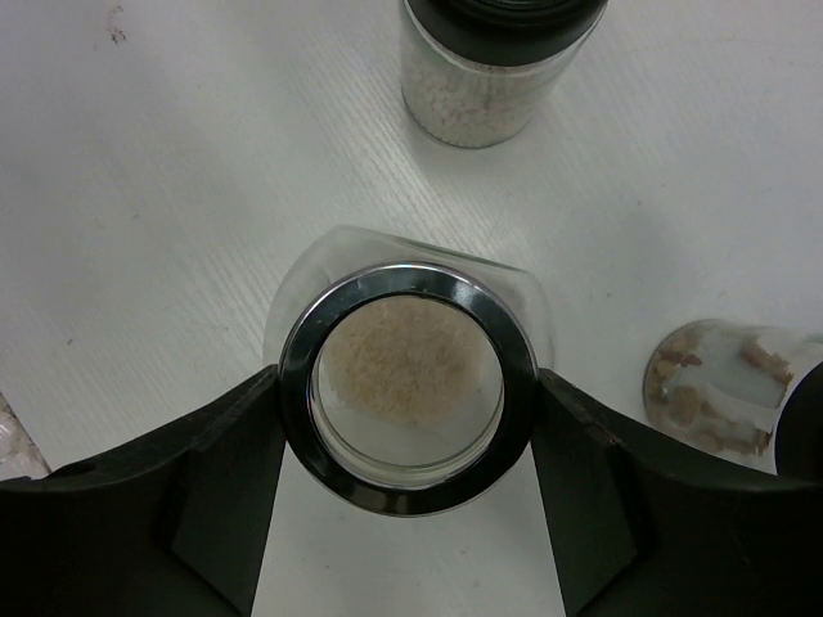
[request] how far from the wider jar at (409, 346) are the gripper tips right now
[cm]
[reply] 1.4 centimetres
